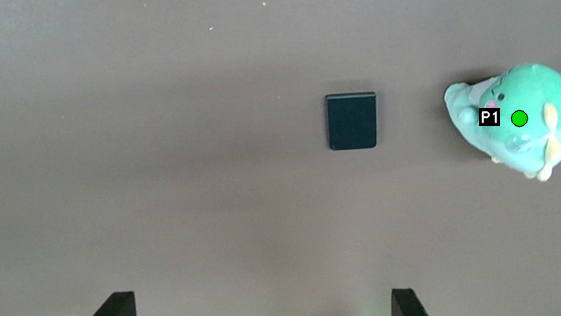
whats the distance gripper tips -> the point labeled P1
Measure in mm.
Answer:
404 mm
